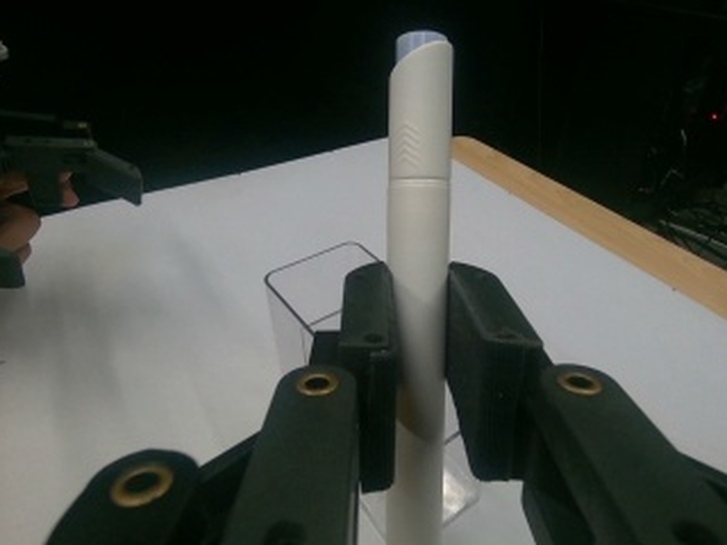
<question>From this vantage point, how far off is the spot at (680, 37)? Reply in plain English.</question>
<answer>Looking through the camera, the spot at (680, 37) is about 55.1 inches away.</answer>
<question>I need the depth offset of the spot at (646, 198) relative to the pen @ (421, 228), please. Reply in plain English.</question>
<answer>In this image, the spot at (646, 198) is behind the pen @ (421, 228) by roughly 65.8 inches.</answer>
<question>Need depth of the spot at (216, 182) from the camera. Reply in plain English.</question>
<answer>The depth of the spot at (216, 182) is 22.4 inches.</answer>
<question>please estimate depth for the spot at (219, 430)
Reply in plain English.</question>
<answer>Relative to the camera, the spot at (219, 430) sits at a depth of 12.1 inches.</answer>
